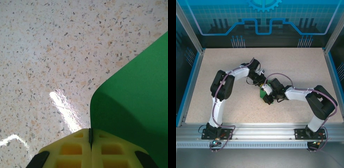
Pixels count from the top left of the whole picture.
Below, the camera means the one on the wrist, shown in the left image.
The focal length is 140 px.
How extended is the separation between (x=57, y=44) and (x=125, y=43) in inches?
2.67

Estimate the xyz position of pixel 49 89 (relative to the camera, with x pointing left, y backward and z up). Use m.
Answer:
(0.034, -0.138, -0.005)

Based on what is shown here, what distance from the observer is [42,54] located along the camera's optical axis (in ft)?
0.483

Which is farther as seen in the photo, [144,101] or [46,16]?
[46,16]

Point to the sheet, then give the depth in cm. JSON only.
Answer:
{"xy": [152, 91], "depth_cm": 8.6}

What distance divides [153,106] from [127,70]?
32 mm

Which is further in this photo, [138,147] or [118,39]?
[118,39]

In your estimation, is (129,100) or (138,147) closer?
(138,147)

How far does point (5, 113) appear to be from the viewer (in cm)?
15.9

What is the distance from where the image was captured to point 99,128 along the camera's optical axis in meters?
0.100

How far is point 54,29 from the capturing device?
0.473ft

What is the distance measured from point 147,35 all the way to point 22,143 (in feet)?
0.514

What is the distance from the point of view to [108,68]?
116 mm

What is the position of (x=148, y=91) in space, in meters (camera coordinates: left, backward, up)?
(-0.042, -0.087, -0.005)

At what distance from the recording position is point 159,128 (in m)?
0.083

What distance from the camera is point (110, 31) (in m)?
0.119

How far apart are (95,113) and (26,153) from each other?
0.090 m

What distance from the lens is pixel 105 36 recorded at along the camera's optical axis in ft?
0.396
